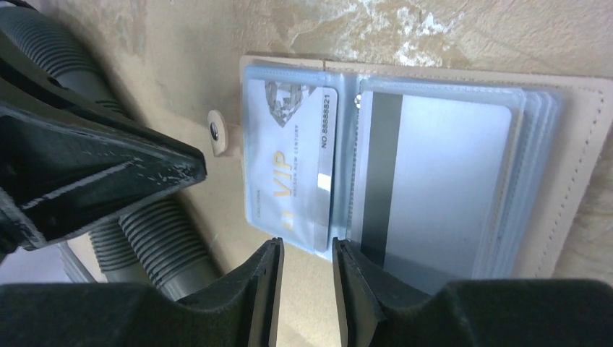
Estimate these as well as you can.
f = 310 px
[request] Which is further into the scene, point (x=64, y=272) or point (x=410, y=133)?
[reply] point (x=64, y=272)
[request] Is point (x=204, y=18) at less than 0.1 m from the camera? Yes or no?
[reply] no
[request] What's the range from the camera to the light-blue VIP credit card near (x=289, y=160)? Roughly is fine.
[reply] 0.16 m
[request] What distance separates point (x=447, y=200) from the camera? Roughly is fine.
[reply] 0.11 m
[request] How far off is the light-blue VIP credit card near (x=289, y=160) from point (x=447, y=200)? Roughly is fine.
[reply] 0.08 m
